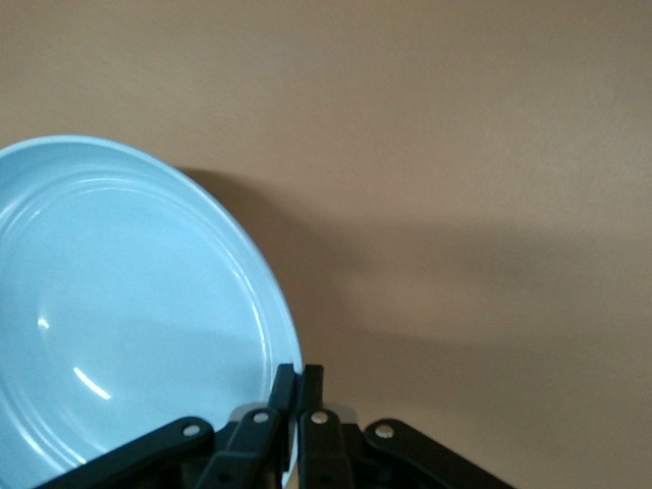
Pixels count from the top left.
point-to-point distance the spot at (87, 470)–the spot at (169, 412) (centimetres) = 12.2
d(the spot at (419, 386), the spot at (237, 264)) (centimetres) = 13.6
less depth (the spot at (419, 386) vs the spot at (79, 210)) = spot at (79, 210)
